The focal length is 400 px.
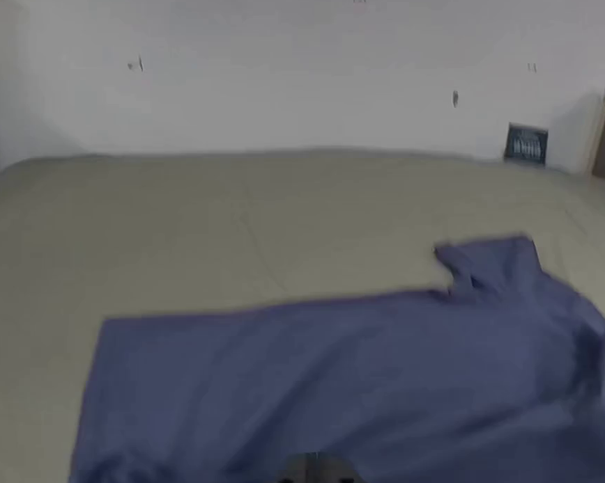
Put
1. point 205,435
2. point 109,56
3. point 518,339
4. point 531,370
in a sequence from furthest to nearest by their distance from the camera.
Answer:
1. point 109,56
2. point 518,339
3. point 531,370
4. point 205,435

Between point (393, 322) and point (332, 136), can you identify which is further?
point (332, 136)

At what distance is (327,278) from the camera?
1.737 ft

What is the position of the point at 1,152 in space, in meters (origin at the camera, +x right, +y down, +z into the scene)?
(-1.064, -0.350, 1.134)

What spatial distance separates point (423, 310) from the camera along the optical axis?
1.529 feet

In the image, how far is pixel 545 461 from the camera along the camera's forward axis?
260 mm

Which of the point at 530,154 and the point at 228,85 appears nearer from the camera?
the point at 228,85

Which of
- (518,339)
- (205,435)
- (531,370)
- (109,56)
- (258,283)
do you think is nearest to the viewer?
(205,435)

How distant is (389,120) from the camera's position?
120.0 cm

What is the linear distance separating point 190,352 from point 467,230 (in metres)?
0.534

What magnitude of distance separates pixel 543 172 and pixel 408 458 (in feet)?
3.888

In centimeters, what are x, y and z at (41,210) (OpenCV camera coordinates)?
(-54.9, -8.1, 72.3)

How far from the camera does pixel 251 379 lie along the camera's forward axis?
36.6cm

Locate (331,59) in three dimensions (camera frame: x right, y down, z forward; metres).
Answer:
(0.080, -0.545, 1.106)

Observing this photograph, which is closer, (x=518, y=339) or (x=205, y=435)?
(x=205, y=435)

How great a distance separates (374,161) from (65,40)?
3.351ft

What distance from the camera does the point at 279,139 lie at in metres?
1.209

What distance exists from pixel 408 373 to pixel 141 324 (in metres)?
0.303

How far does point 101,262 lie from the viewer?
551 mm

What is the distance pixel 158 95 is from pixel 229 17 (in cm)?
31.5

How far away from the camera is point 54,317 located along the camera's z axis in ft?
1.428

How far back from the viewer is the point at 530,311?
0.468 metres

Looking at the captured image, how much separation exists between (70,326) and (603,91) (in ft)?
5.621
